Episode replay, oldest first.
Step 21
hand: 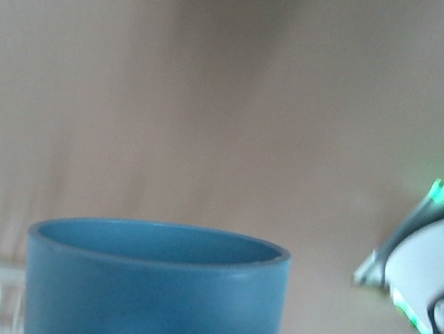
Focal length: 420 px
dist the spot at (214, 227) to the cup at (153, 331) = 42 centimeters
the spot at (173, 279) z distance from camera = 9 centimeters
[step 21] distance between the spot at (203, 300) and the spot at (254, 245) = 5 centimeters
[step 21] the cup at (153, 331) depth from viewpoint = 9 centimeters
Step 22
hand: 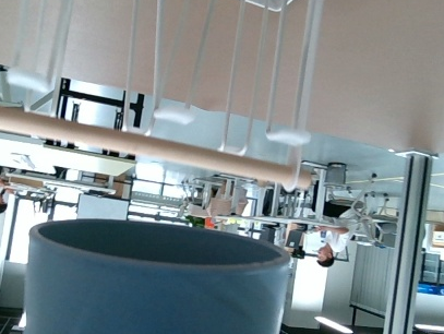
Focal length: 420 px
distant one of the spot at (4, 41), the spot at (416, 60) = The spot at (4, 41)
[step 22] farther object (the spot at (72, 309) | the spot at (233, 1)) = The spot at (233, 1)
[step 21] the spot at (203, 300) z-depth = 9 centimeters
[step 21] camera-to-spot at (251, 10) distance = 37 centimeters
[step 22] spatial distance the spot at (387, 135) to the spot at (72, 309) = 82 centimeters
